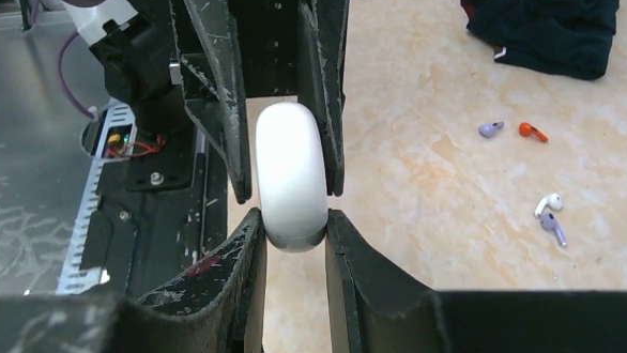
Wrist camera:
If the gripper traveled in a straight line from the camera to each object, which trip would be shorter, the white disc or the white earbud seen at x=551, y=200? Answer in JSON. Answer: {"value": "the white disc"}
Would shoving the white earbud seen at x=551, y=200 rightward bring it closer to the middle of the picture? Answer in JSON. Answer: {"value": "no"}
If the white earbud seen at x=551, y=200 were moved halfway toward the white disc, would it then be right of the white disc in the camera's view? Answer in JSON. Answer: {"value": "yes"}
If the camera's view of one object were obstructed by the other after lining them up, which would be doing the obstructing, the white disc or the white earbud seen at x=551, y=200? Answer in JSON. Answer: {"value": "the white disc"}
